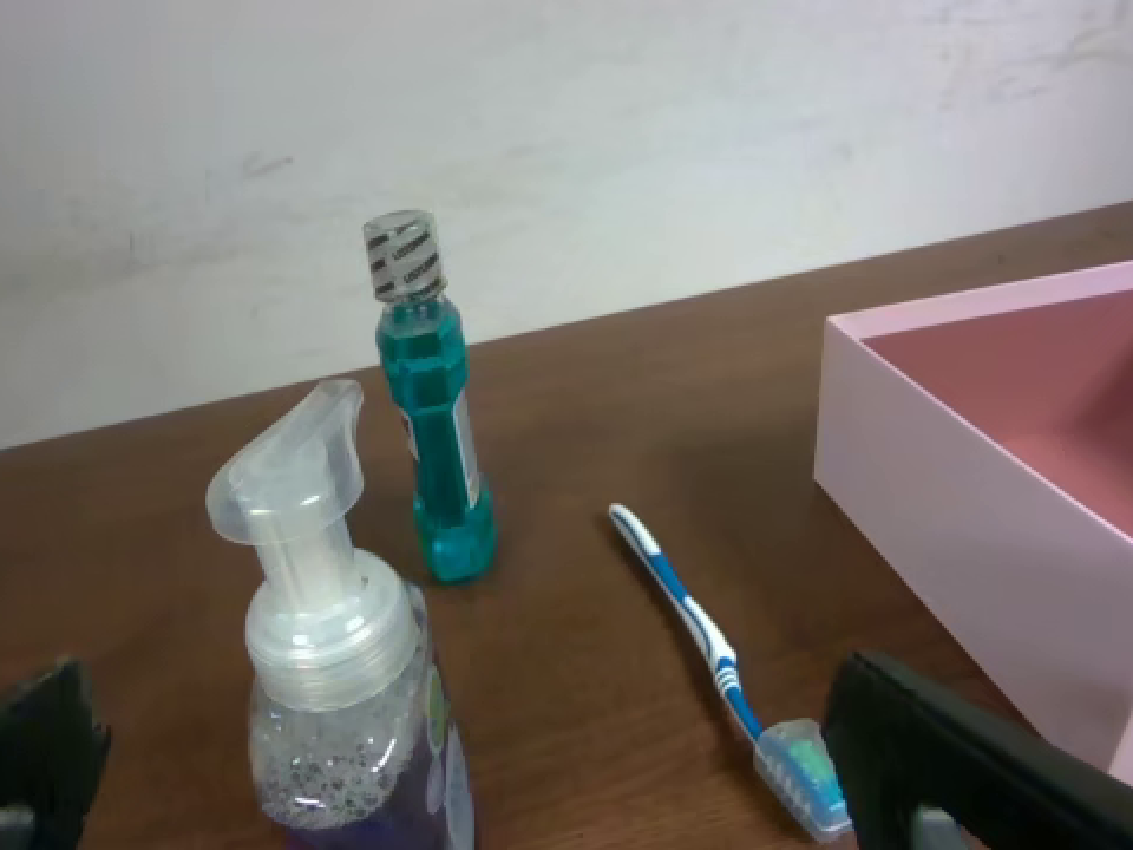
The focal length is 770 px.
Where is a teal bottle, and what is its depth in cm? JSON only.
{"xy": [418, 331], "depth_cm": 32.5}
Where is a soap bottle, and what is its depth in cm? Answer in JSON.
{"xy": [357, 754], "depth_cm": 17.5}
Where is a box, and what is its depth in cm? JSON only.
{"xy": [1023, 421], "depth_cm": 40.5}
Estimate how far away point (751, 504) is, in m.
0.397
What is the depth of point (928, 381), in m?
0.383
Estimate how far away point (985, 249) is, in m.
0.640
